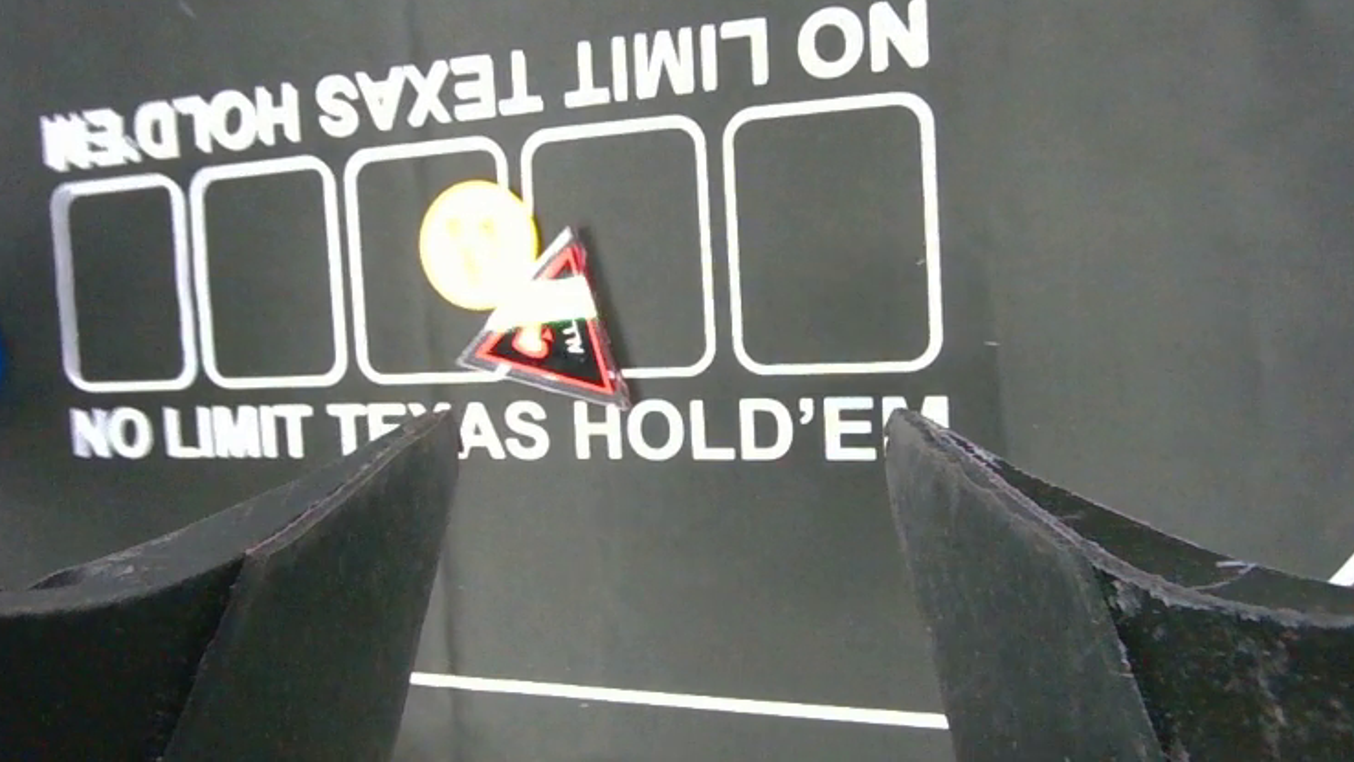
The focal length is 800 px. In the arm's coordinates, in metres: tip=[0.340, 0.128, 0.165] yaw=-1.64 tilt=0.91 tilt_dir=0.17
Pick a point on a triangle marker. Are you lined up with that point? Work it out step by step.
Triangle marker: pixel (542, 344)
Spot straight below the gripper: (783, 430)
Offset right in the image ≈ -0.089 m
Offset up in the image ≈ 0.032 m
Image right, in the arm's axes = (cos(yaw), sin(yaw)) = (cos(-1.64), sin(-1.64)) = (-0.069, -0.998)
Image up, in the arm's axes = (-sin(yaw), cos(yaw)) = (0.998, -0.069)
Move = offset right × image right + offset up × image up = -0.089 × (-0.069, -0.998) + 0.032 × (0.998, -0.069) = (0.038, 0.087) m
Target = tip + move = (0.340, 0.128) + (0.038, 0.087) = (0.378, 0.215) m
Length of the move = √(0.038² + 0.087²) = 0.095 m
Lined up (within 0.02 m)? 0.095 ≥ 0.02, so no
